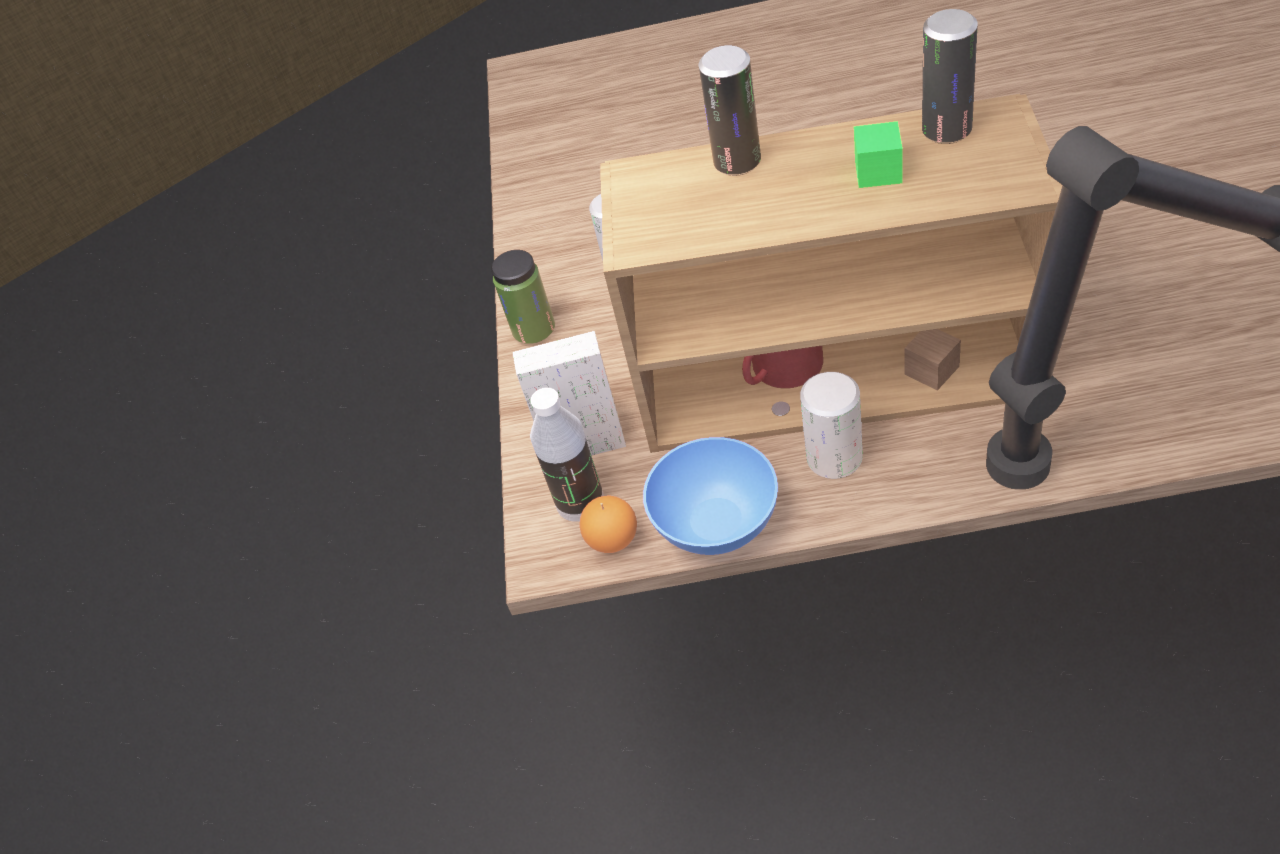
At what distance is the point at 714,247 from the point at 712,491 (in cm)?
31.6

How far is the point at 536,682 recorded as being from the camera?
2.236m

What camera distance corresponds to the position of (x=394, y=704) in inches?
88.83

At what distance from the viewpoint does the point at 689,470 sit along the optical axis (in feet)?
4.675

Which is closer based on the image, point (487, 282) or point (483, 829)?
point (483, 829)

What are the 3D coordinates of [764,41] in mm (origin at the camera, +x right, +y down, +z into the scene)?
(208, -644, 2012)

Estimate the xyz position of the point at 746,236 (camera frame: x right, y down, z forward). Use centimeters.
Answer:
(11.1, -19.9, 125.5)

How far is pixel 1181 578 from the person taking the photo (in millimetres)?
2151

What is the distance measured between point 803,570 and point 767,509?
3.134 ft

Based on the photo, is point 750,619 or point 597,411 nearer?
point 597,411

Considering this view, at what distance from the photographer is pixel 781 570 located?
2301mm

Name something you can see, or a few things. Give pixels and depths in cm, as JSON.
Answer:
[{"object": "cube", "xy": [878, 154], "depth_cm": 124.0}, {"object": "jar", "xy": [522, 296], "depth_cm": 157.2}]

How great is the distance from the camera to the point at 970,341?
4.928 ft

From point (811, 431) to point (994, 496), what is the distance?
22.0 centimetres

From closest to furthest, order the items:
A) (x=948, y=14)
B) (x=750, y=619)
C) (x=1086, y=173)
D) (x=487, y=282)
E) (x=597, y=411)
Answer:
(x=1086, y=173) < (x=948, y=14) < (x=597, y=411) < (x=750, y=619) < (x=487, y=282)

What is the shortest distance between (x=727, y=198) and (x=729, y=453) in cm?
30.0

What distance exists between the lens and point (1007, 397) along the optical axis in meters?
1.271

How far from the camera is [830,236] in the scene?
123.4cm
